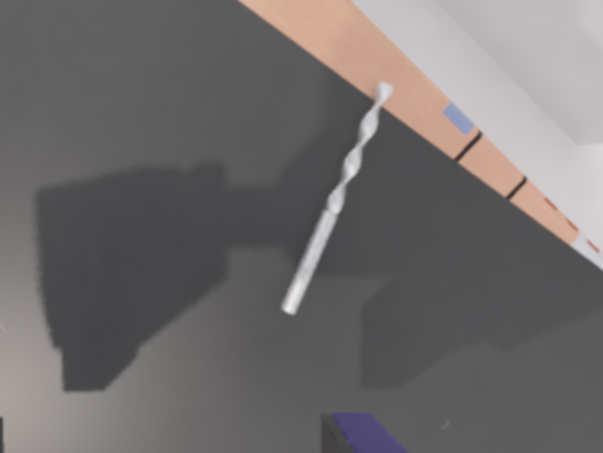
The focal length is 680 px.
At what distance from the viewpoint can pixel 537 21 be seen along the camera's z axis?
0.833 meters

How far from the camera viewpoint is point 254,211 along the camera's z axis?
7.56 inches

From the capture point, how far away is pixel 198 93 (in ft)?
0.616

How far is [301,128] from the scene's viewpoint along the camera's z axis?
19.2cm

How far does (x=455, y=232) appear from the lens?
0.658ft

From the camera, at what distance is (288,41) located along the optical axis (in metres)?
0.190

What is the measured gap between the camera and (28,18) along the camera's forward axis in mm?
180

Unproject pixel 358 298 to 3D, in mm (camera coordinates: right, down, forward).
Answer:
(16, 21, 198)

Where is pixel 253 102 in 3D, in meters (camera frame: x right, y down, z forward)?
(-0.014, -0.034, 0.190)

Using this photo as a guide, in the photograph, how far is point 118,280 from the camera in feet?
0.617

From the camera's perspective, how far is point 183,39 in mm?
186
